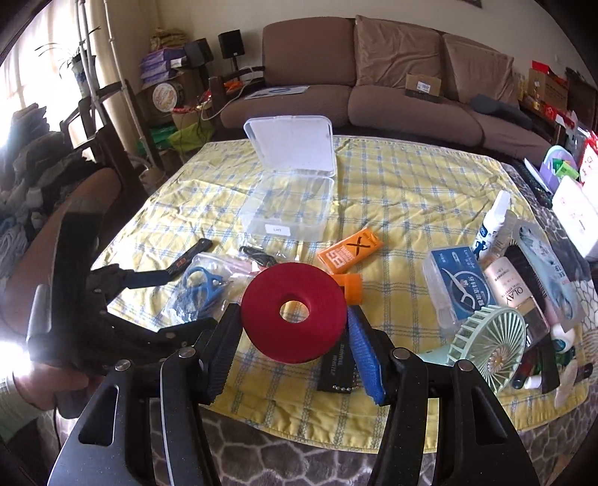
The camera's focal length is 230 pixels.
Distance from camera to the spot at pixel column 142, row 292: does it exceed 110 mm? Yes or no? yes
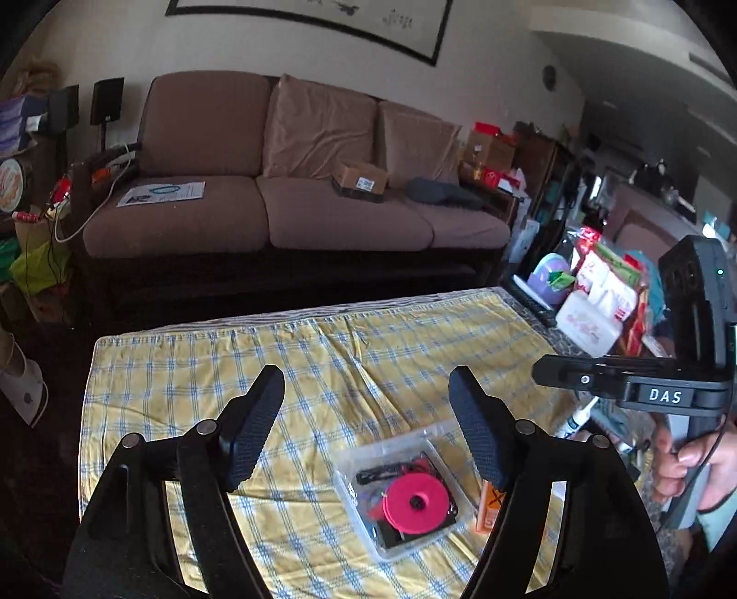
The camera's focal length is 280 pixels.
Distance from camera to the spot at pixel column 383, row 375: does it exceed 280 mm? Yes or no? yes
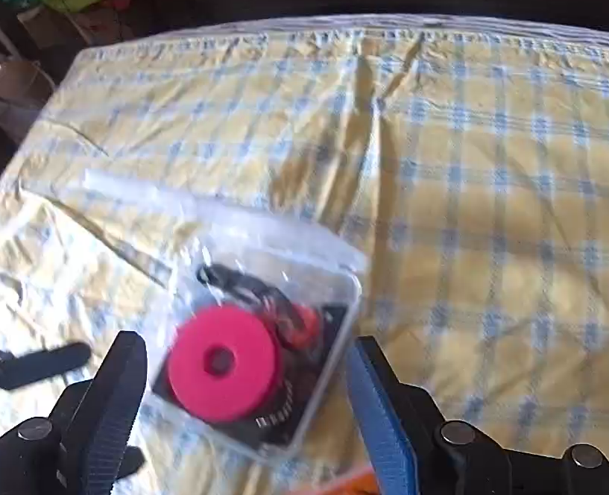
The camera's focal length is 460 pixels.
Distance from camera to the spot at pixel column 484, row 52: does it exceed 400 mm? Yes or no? no
